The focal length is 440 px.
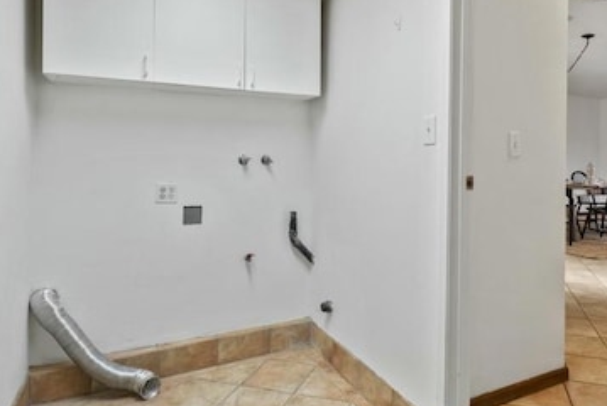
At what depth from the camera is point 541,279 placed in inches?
75.6

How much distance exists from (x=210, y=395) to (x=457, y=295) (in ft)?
4.64

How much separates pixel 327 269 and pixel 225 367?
2.57 feet

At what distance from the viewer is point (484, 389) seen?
6.06 feet

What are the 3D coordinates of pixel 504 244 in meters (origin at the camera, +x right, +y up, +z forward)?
(0.89, -0.18, 1.83)

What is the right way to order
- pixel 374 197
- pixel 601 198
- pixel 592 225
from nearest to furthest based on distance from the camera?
pixel 374 197, pixel 592 225, pixel 601 198

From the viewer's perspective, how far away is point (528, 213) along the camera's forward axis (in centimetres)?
186

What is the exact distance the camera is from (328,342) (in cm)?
266

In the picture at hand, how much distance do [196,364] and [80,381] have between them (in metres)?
0.55

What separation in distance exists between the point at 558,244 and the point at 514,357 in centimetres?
56

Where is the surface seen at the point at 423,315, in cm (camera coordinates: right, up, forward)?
(51, -46, 181)

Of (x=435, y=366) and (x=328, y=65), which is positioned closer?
(x=435, y=366)

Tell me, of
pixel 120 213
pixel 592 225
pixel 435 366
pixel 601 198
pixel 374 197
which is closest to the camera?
pixel 435 366

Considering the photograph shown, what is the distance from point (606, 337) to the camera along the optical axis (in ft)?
8.11

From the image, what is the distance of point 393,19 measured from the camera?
1.95 metres

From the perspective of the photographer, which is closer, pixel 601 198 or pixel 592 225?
pixel 592 225

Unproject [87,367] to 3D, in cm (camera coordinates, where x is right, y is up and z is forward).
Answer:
(-99, -76, 235)

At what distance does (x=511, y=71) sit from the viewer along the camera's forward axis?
1770 mm

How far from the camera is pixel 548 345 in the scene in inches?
77.7

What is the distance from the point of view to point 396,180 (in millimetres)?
1961

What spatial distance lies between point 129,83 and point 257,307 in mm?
1483

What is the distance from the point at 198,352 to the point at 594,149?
8.54 m
